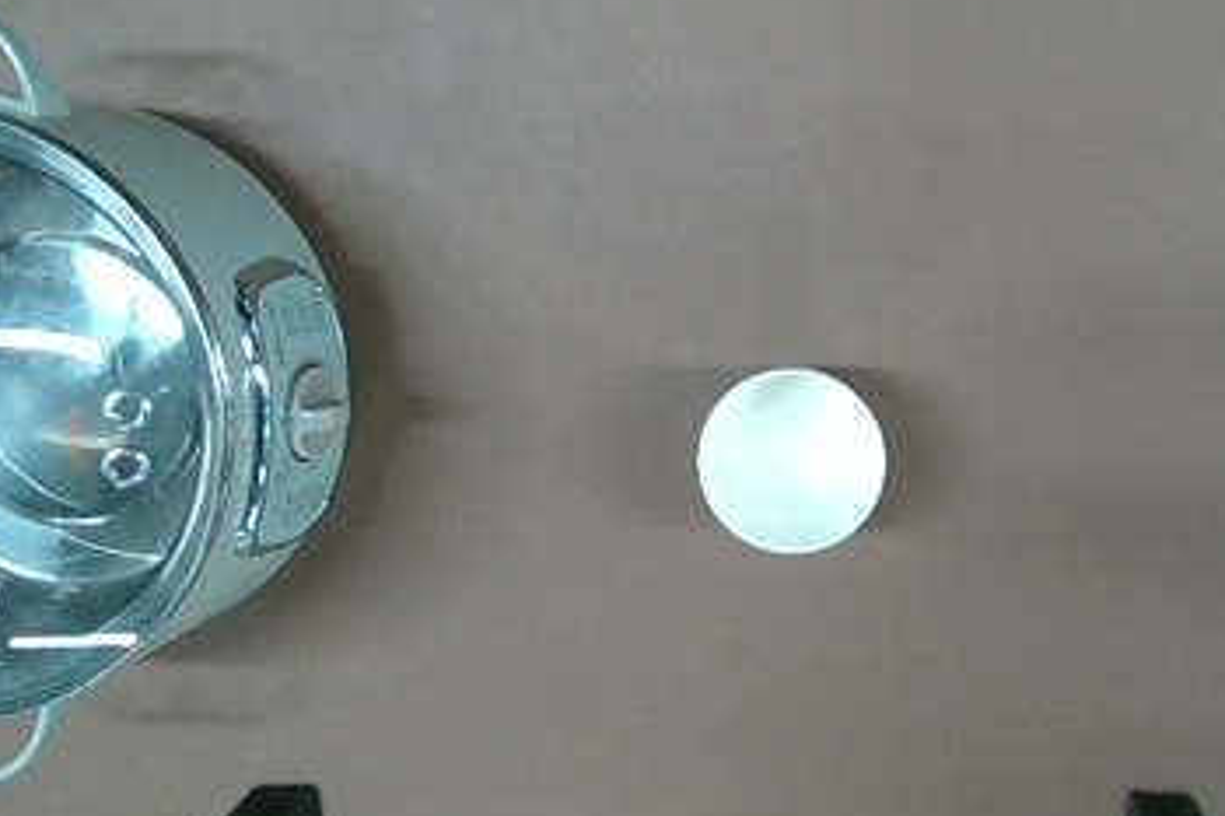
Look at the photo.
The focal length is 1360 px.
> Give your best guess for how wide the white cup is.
About 76 mm.
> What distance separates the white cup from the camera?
About 564 mm.
